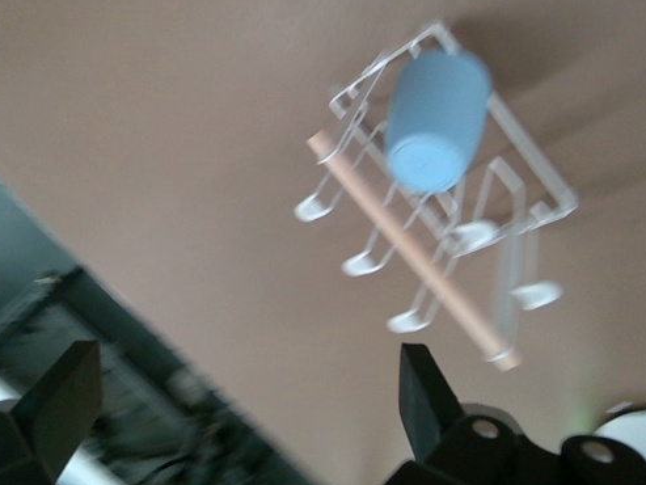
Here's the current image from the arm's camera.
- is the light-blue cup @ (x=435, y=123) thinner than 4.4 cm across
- no
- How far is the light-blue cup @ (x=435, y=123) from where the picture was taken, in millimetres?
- 342 mm
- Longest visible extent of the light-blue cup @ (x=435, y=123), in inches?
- 4.2 in
